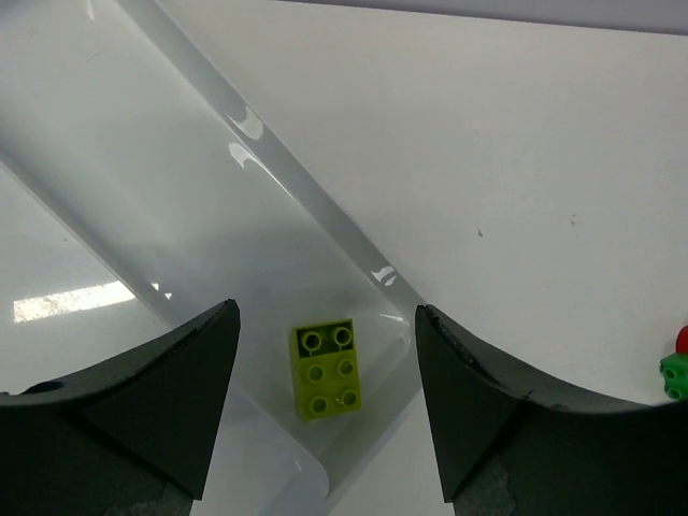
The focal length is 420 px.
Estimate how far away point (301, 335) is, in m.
0.212
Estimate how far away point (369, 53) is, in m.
0.252
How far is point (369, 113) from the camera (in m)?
0.250
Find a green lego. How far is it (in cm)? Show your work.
Location: (326, 381)
Opposite edges: (319, 325), (330, 415)
Size in the image = sqrt((330 - 319)^2 + (415 - 325)^2) = 91 px
True size ≈ 4.6 cm
Distance = focal length * true size / size in the image = 420 * 4.6 / 91 = 21.2 cm
